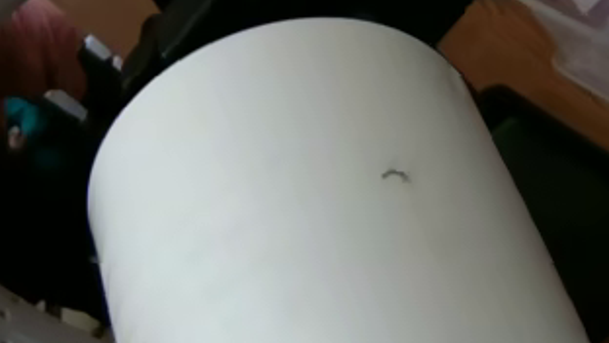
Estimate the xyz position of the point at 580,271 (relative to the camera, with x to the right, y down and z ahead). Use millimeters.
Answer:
(209, 76, 465)

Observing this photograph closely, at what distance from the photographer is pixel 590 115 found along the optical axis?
556 mm

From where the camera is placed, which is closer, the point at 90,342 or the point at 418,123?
the point at 418,123

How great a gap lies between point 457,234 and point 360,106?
2.2 cm

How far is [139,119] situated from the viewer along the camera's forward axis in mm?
93

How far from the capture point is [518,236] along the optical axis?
8.0 cm

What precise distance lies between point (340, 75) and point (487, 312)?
38 mm

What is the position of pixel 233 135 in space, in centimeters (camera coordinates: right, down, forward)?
(-0.9, -0.4, 8.3)

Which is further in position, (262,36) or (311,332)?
(262,36)

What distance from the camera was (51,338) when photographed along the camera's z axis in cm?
31.7

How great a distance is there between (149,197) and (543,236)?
0.48 meters

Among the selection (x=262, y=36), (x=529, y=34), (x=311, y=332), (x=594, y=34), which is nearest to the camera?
(x=311, y=332)

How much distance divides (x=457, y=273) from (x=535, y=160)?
1.746 ft

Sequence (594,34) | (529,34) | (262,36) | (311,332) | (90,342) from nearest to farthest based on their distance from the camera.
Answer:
1. (311,332)
2. (262,36)
3. (90,342)
4. (594,34)
5. (529,34)

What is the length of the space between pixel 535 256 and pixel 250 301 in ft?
0.12

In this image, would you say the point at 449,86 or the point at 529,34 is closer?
the point at 449,86

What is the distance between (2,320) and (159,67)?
7.79 inches

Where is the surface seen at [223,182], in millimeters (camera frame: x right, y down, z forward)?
(-10, 1, 79)

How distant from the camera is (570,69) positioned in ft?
1.99

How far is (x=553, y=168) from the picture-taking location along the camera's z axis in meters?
0.55

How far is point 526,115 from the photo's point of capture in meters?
0.60

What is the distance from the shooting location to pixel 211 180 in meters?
0.08

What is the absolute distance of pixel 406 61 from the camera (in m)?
0.09
